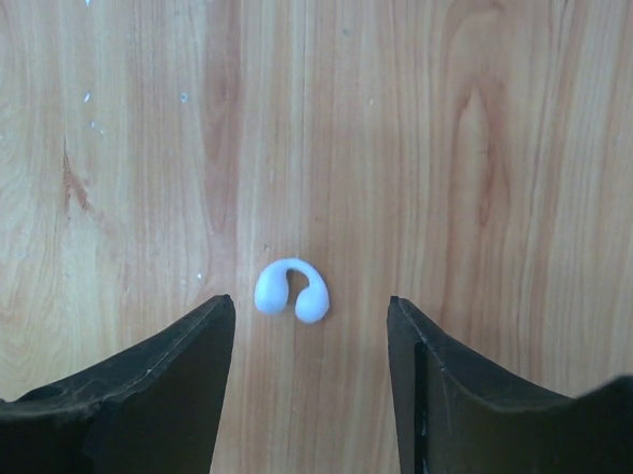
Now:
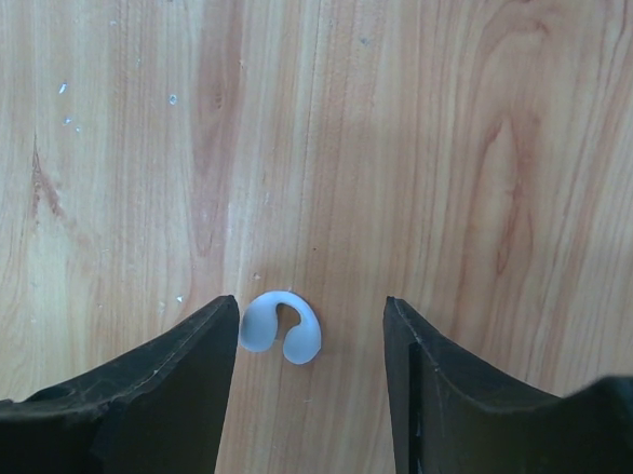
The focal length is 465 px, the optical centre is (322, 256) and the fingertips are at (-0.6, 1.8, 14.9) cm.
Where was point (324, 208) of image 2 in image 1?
[322, 181]
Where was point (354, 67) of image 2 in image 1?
[339, 55]
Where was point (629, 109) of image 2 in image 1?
[580, 68]
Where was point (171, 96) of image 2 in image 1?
[182, 95]
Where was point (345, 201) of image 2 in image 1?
[340, 174]
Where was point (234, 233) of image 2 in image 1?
[245, 211]
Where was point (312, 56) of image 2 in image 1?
[302, 49]
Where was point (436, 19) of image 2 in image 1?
[406, 6]
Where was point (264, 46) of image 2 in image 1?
[260, 44]
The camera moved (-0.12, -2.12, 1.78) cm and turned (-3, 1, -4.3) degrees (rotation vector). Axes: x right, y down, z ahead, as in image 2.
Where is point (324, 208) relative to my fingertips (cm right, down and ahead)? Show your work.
Match in image 1: (322, 181)
Lens distortion: small
Without the rotation = (322, 181) rotated by (3, -1, 4.3) degrees = (320, 156)
Disparity in y = 156 - 208 = -52 px
Pixels from centre = 156 - 256 = -100 px
Depth = (focal length * move down - pixels from centre * move ahead) / disparity = (465 * (-2.12) - (-100) * 1.78) / (-52) = (-985.8 - (-178)) / (-52) = -807.8 / (-52) = 15.5 cm
Right of the camera = (x - centre x) * depth / focal length = (324 - 322) * 15.5 / 465 = 0.1 cm
Down from the camera = (y - centre y) * depth / focal length = (208 - 256) * 15.5 / 465 = -1.6 cm
From the fingertips = (right, down, depth) - fingertips = (0.1, -1.6, 15.5) - (-0.6, 1.8, 14.9) = (0.7, -3.4, 0.6) cm
Would the fingertips close on that exact spot? no
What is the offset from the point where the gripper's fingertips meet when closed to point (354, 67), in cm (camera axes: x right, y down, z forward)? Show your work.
Match in image 1: (339, 55)
Lens distortion: small
Without the rotation = (339, 55) rotated by (3, -1, 4.3) degrees = (348, 27)
Disparity in y = 27 - 67 = -40 px
Pixels from centre = 27 - 256 = -229 px
Depth = (focal length * move down - pixels from centre * move ahead) / disparity = (465 * (-2.12) - (-229) * 1.78) / (-40) = (-985.8 - (-407.62)) / (-40) = -578.18 / (-40) = 14.5 cm
Right of the camera = (x - centre x) * depth / focal length = (354 - 322) * 14.5 / 465 = 1.0 cm
Down from the camera = (y - centre y) * depth / focal length = (67 - 256) * 14.5 / 465 = -5.9 cm
From the fingertips = (right, down, depth) - fingertips = (1.0, -5.9, 14.5) - (-0.6, 1.8, 14.9) = (1.6, -7.7, -0.4) cm
Would the fingertips close on that exact spot? no
